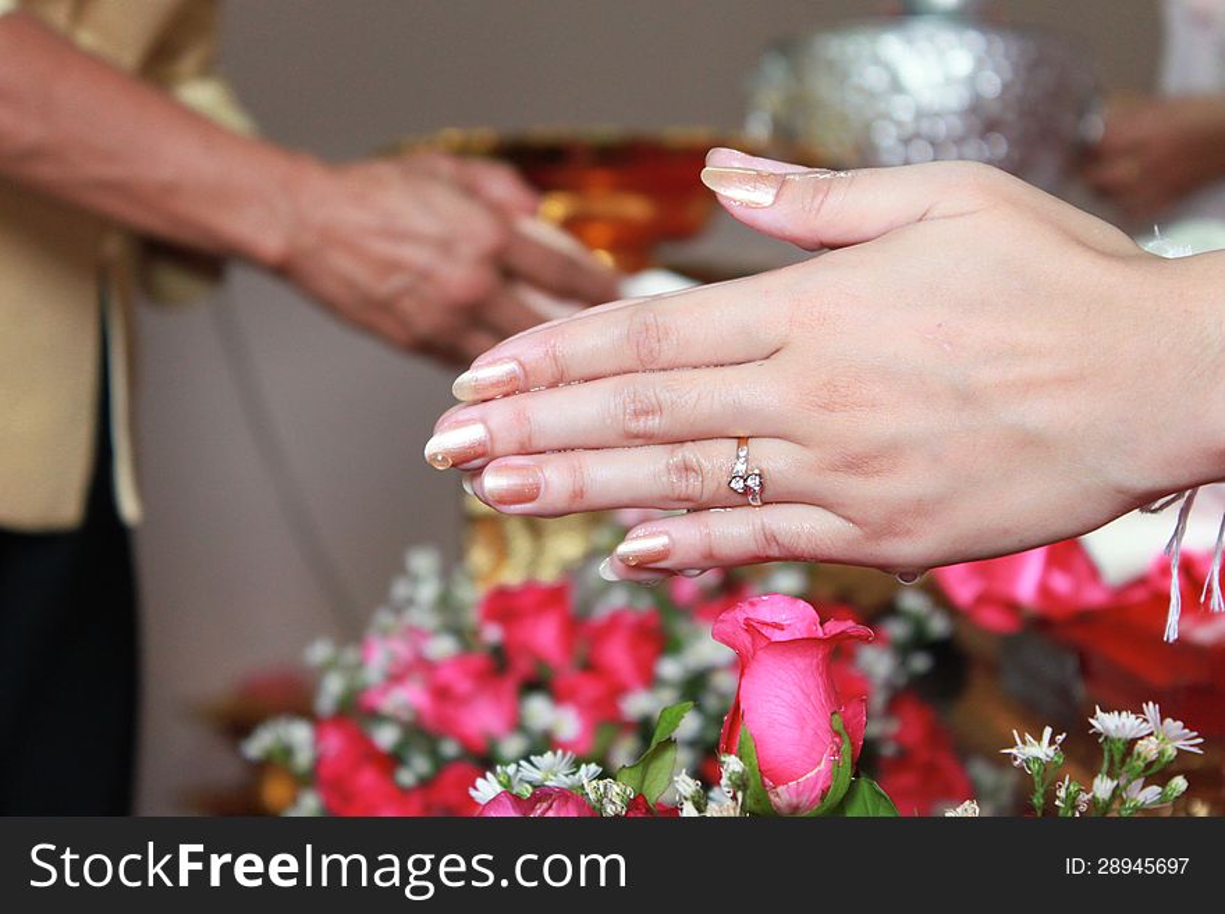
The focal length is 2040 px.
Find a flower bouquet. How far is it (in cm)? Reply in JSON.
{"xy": [611, 700], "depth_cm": 81.7}
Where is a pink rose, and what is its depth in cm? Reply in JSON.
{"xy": [789, 697], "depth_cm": 47.4}
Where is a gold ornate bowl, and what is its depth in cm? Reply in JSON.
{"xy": [603, 181], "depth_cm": 95.6}
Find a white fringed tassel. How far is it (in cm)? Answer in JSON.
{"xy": [1175, 561], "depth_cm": 53.9}
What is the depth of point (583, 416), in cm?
56.7
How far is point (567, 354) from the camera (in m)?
0.57
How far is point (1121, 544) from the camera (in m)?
0.67
